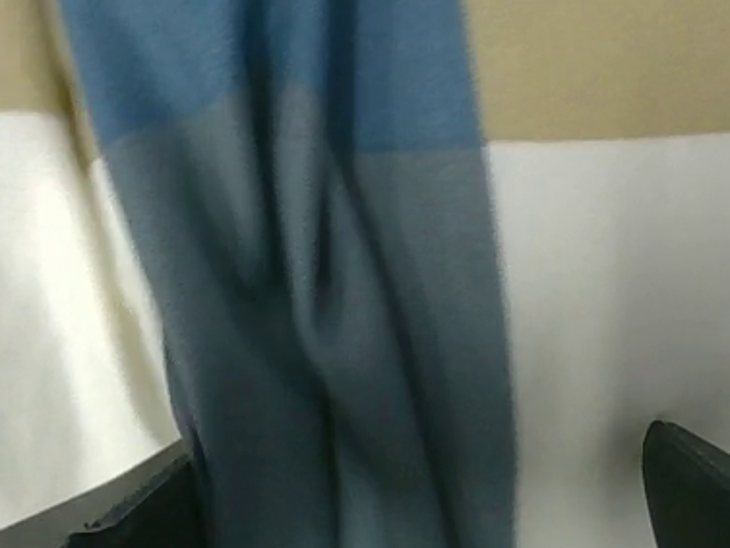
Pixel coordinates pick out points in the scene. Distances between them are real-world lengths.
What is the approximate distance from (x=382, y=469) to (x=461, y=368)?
25 mm

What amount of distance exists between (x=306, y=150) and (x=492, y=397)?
0.06 metres

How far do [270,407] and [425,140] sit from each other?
0.06 m

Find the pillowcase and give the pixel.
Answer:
(308,256)

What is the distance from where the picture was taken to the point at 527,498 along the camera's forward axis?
150 mm

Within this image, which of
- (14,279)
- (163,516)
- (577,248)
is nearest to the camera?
(163,516)

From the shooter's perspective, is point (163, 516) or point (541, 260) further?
point (541, 260)

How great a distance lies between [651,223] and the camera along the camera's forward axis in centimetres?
13.5

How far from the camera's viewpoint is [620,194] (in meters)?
0.14

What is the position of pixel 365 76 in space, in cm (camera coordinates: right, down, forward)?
(0.0, -3.6, 14.3)

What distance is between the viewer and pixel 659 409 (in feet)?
0.47

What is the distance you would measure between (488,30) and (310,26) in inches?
1.23

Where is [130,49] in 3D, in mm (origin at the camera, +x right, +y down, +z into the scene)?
(-41, -40, 144)

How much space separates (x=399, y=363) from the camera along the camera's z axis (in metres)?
0.14

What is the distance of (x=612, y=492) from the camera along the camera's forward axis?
148 mm

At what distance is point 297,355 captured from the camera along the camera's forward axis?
0.466 feet

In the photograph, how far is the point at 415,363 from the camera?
145 millimetres

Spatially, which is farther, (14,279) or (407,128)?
(14,279)
